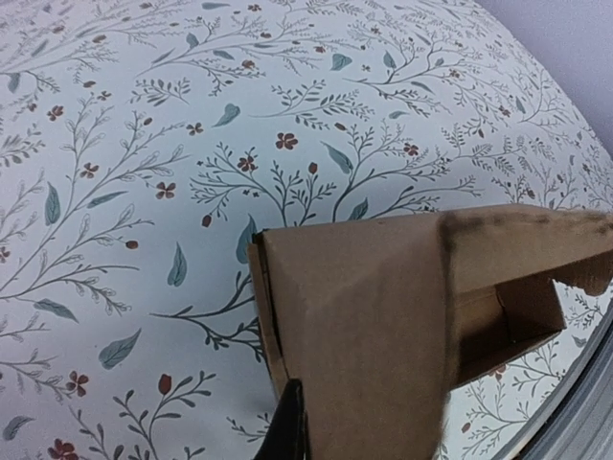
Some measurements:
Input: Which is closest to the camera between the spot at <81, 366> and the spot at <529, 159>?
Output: the spot at <81, 366>
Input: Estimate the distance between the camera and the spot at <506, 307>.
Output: 198 mm
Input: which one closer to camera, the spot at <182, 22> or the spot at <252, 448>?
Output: the spot at <252, 448>
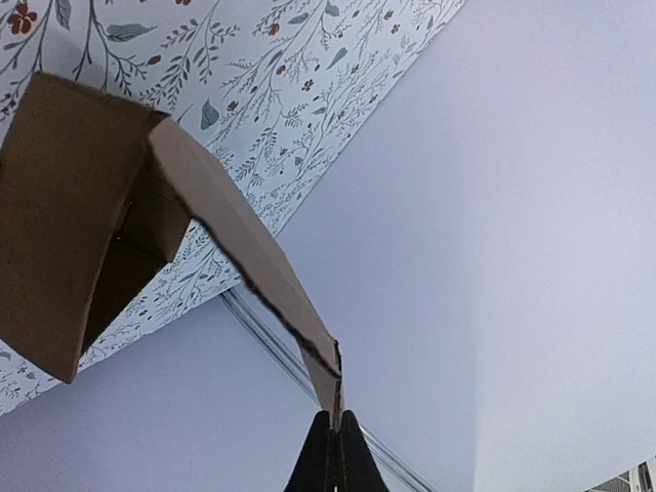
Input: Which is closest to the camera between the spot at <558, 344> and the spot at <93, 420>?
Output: the spot at <93, 420>
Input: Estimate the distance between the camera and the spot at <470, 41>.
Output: 455 mm
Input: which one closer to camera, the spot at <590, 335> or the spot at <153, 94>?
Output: the spot at <153, 94>
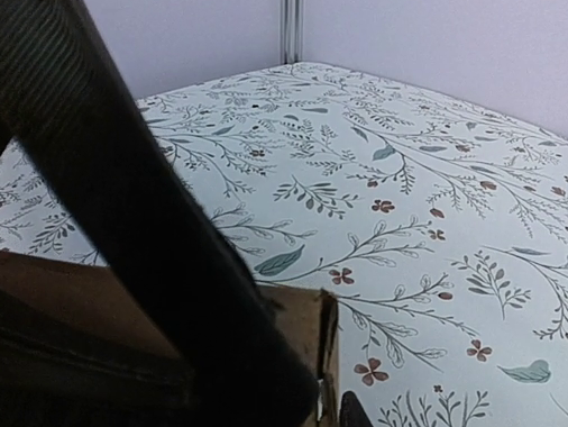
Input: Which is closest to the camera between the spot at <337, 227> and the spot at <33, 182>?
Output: the spot at <337, 227>
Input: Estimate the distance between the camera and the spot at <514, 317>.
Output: 172 mm
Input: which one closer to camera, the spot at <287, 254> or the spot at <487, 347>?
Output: the spot at <487, 347>
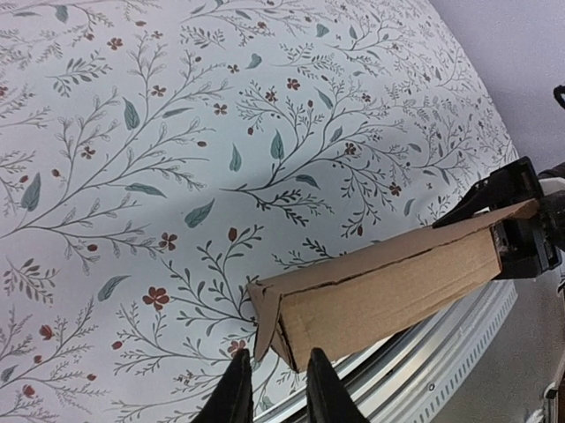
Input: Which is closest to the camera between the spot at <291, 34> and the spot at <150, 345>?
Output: the spot at <150, 345>
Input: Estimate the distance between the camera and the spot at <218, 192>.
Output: 254 mm
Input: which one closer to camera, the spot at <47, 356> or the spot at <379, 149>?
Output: the spot at <47, 356>
